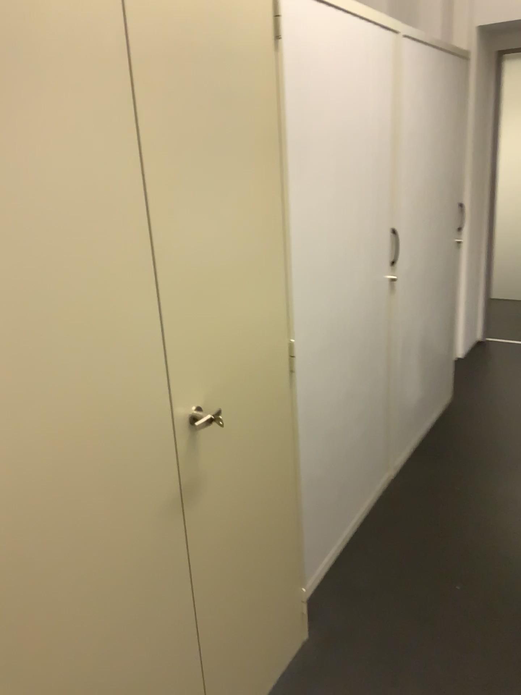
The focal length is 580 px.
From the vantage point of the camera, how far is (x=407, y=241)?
8.16 ft

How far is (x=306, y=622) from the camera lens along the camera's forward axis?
1.88m

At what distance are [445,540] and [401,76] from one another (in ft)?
5.84

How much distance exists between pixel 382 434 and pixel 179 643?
1490mm

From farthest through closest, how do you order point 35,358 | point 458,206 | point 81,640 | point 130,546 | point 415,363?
point 458,206 > point 415,363 > point 130,546 > point 81,640 > point 35,358

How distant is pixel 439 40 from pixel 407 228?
908 mm

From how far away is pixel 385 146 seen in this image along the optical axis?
2.14 m

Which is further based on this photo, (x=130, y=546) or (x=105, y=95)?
(x=130, y=546)

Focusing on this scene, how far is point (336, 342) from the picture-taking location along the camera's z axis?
77.6 inches

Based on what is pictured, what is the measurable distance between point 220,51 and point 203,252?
393 mm

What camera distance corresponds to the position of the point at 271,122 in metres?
1.32

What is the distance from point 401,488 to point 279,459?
1227mm

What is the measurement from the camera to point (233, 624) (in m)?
1.46

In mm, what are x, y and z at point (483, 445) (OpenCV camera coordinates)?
(1138, 536, 2947)

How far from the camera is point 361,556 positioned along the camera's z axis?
218 centimetres

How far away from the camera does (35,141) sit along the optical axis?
2.69 ft

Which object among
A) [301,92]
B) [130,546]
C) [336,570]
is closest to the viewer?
[130,546]

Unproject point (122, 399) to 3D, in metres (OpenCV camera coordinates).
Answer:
(-0.24, 0.11, 1.03)

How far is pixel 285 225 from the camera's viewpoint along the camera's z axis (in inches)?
56.3

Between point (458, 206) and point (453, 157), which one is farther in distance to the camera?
point (458, 206)

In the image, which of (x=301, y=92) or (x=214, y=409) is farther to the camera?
(x=301, y=92)

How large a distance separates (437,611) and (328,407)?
751 mm

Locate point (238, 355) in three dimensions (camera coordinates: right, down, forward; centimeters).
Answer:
(-5, 4, 133)
